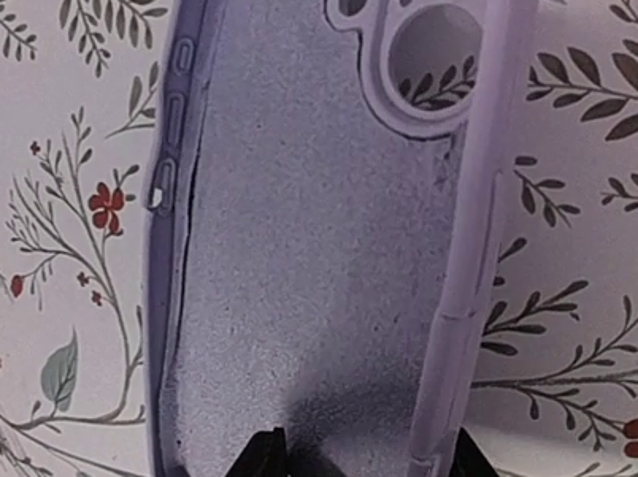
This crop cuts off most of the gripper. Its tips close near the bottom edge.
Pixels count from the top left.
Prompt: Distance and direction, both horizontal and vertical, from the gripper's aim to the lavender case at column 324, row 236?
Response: Left 0.006 meters, then up 0.035 meters

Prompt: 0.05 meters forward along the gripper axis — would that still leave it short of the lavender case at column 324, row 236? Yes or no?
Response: No

